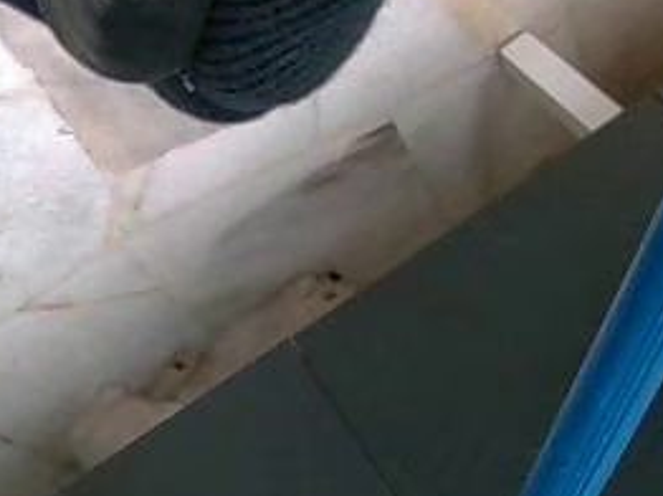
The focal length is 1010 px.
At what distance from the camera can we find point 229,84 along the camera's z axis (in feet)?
0.27

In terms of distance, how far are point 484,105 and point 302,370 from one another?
451mm

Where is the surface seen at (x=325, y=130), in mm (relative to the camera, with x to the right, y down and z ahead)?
(-7, -123, 1072)

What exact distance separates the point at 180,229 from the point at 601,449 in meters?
0.95

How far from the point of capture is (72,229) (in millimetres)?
982

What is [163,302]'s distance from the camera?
1.13m

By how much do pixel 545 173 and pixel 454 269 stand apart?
0.379ft

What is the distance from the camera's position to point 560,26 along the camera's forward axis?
115.3 cm

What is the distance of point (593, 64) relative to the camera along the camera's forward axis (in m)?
1.23

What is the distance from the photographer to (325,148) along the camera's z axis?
109.1cm

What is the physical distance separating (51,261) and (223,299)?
0.802 feet

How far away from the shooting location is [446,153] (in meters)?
1.20

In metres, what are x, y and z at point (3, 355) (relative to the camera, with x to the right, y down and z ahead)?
(-0.345, 0.115, 1.055)

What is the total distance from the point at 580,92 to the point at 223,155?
1.179ft

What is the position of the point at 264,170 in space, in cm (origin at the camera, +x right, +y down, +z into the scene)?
(-7.1, -8.1, 106.9)

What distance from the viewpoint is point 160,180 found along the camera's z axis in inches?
39.40

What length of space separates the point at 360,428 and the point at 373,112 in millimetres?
386

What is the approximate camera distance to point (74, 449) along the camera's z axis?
1.22 metres
